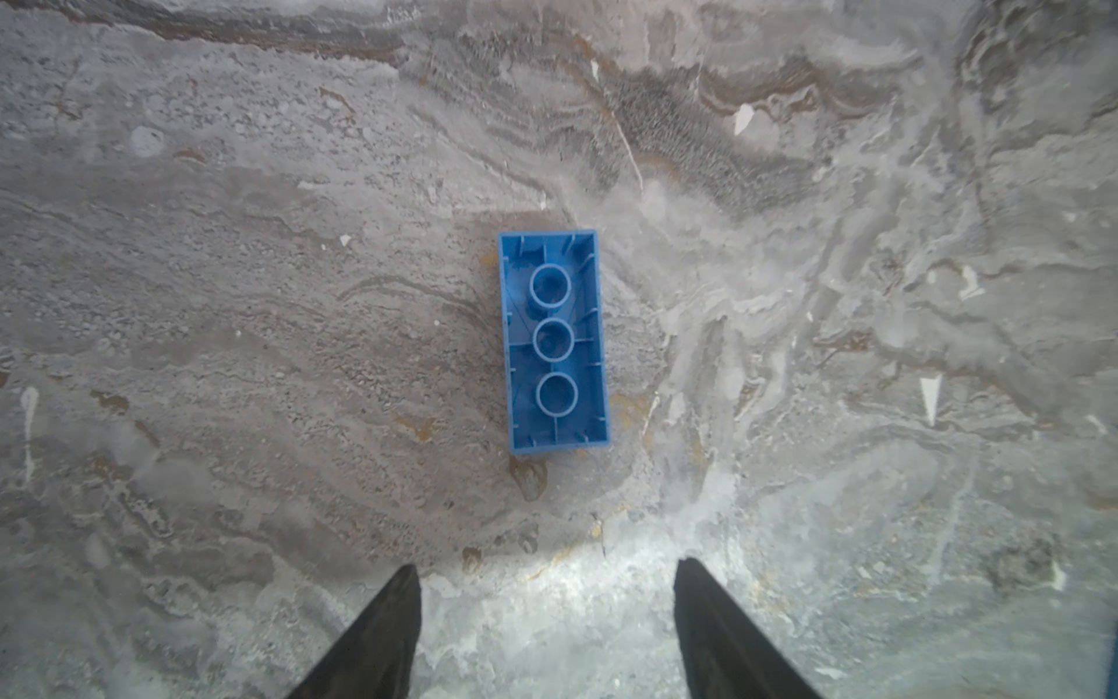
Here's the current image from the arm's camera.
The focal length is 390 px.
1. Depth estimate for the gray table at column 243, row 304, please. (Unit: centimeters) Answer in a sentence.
The distance between the lens and the gray table at column 243, row 304 is 13.2 cm.
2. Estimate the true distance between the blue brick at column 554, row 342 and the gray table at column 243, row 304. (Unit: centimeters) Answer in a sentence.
Measured in 3D, the distance from the blue brick at column 554, row 342 to the gray table at column 243, row 304 is 10.6 cm.
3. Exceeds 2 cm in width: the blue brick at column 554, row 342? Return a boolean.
True
